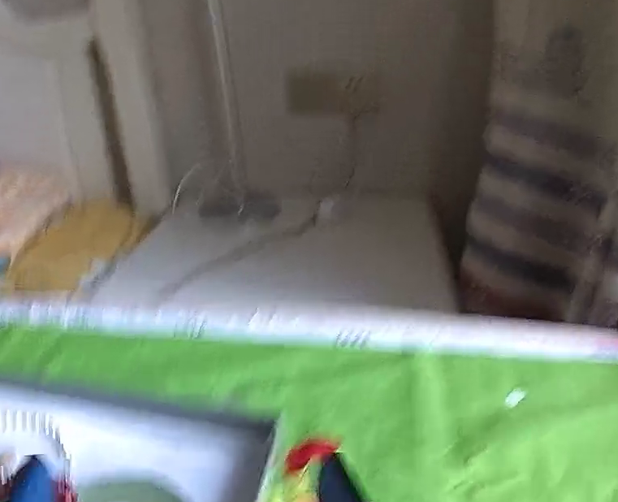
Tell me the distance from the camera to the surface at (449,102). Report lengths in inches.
35.5 inches
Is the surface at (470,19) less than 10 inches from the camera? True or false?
false
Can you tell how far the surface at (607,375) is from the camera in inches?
11.8 inches
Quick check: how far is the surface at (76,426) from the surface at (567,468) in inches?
11.2 inches
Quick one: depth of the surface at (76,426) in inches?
10.0 inches
